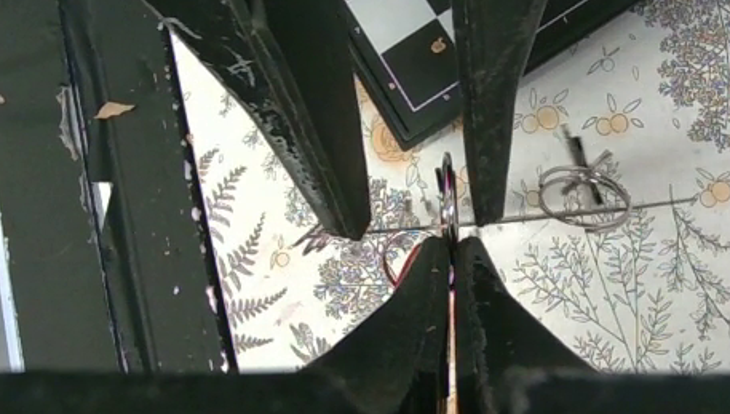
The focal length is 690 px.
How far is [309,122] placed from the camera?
5.03 inches

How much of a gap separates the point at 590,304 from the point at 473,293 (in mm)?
256

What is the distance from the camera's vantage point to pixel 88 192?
42.0 cm

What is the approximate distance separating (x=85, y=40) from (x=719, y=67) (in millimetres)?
360

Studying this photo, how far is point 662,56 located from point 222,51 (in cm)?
28.9

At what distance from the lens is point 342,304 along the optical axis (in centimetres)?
37.6

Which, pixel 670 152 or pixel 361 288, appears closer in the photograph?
pixel 670 152

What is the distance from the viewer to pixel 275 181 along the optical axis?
391 mm

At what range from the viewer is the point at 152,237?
1.339ft

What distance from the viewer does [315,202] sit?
14.3 centimetres

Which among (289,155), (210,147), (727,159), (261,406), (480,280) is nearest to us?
(261,406)

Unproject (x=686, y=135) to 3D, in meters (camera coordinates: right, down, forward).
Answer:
(0.163, -0.036, 0.332)

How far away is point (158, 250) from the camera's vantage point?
0.41 m

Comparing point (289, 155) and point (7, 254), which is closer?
point (289, 155)

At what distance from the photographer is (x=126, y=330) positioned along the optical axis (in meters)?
0.41

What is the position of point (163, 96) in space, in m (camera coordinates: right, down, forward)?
(-0.114, -0.064, 0.413)

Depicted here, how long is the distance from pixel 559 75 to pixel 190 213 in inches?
8.54

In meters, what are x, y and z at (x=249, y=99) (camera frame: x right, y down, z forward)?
(-0.020, -0.019, 0.123)

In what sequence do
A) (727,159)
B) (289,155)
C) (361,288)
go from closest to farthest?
(289,155), (727,159), (361,288)

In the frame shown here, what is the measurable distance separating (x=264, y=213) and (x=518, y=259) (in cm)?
14.1

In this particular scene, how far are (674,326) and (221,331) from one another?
240 millimetres

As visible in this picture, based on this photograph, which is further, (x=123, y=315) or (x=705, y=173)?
(x=123, y=315)

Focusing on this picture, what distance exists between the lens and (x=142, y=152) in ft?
1.36
